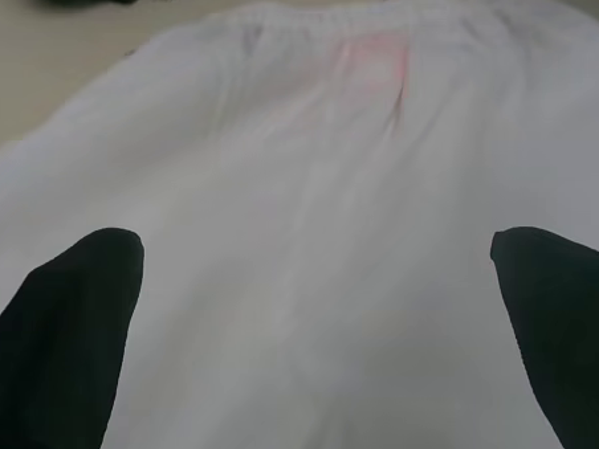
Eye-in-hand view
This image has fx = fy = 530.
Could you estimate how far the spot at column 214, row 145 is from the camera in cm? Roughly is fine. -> Approximately 27cm.
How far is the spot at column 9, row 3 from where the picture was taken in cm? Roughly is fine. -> 42cm, roughly.
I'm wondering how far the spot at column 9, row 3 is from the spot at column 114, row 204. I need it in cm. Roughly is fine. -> Close to 29cm.
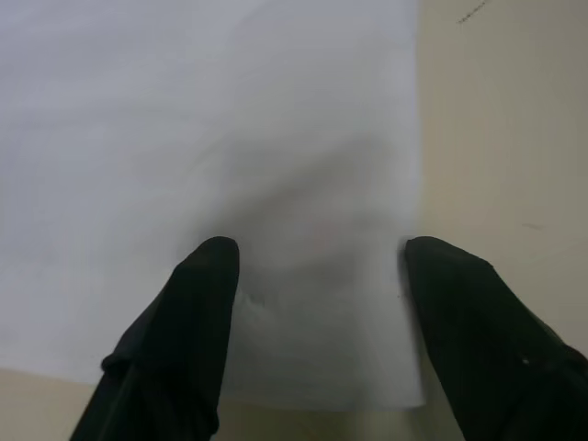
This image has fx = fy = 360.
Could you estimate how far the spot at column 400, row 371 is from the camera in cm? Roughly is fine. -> Approximately 9cm.
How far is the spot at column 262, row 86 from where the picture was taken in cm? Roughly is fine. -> 12cm, roughly.
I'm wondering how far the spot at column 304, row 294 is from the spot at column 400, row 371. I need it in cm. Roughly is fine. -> Close to 3cm.
